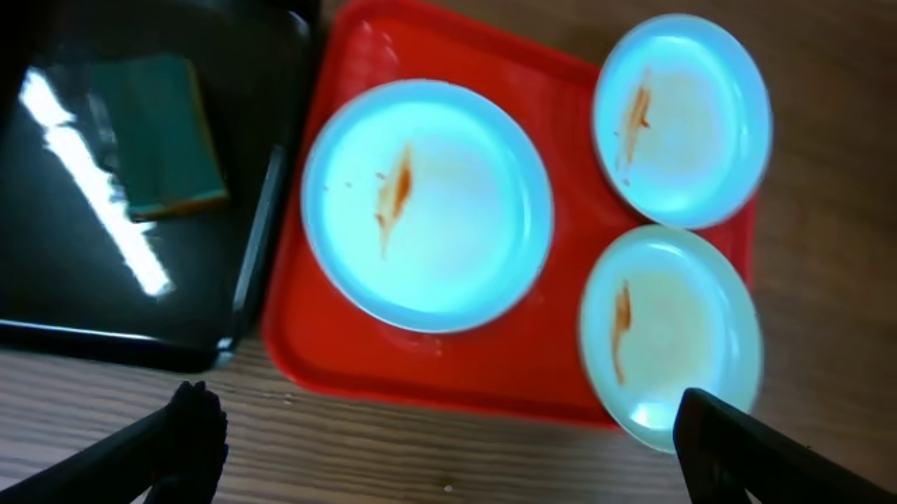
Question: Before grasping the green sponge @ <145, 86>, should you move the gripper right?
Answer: No

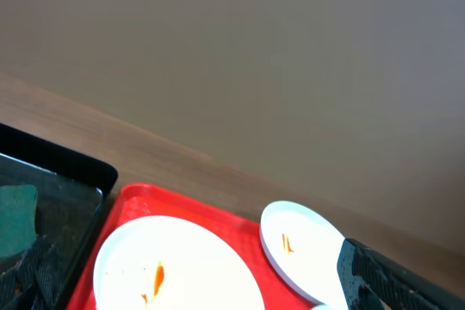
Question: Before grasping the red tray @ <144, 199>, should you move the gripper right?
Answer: No

